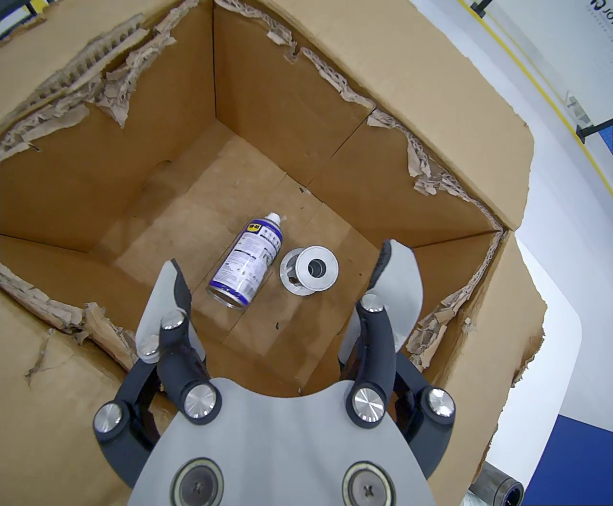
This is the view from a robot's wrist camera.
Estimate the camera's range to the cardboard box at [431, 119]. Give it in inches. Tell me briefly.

The depth of the cardboard box at [431, 119] is 6.8 inches.

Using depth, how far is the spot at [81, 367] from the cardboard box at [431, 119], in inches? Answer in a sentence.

The straight-line distance between the spot at [81, 367] and the cardboard box at [431, 119] is 10.5 inches.

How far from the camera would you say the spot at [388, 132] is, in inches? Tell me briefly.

The spot at [388, 132] is at a depth of 6.9 inches.

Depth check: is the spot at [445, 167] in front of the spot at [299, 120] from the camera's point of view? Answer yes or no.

yes

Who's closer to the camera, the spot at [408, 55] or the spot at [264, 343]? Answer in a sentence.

Of the spot at [264, 343] and the spot at [408, 55], the one nearer the lens is the spot at [408, 55].

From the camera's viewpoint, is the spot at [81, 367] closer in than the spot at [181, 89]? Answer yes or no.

yes

